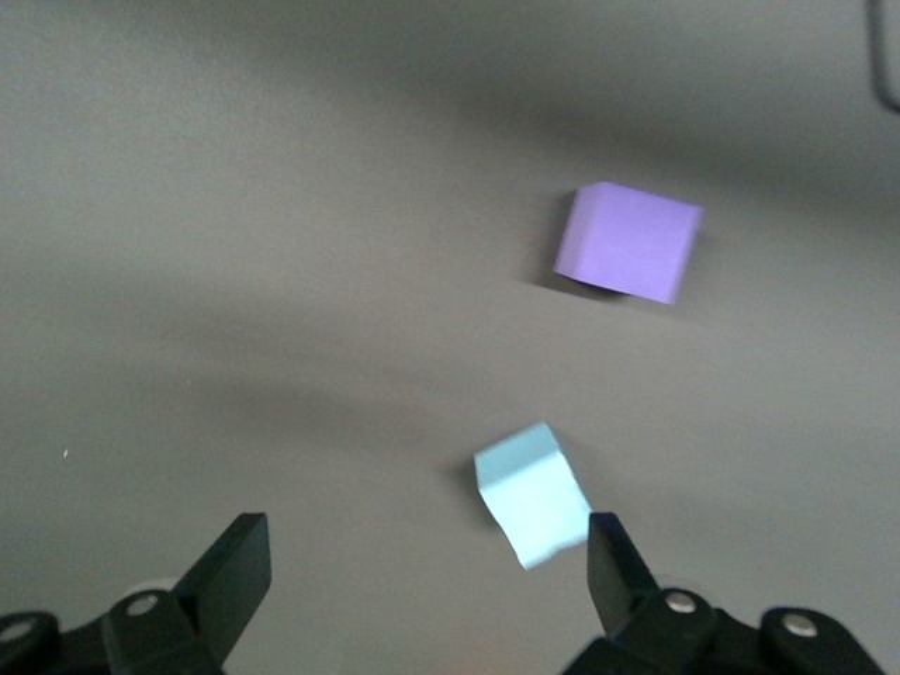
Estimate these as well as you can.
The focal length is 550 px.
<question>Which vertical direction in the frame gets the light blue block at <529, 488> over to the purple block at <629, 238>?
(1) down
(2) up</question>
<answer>2</answer>
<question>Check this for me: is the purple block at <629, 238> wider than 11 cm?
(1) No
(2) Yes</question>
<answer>1</answer>
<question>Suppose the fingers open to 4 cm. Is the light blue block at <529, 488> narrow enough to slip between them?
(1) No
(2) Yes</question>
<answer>1</answer>
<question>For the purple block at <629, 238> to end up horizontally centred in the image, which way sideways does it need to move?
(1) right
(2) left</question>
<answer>2</answer>
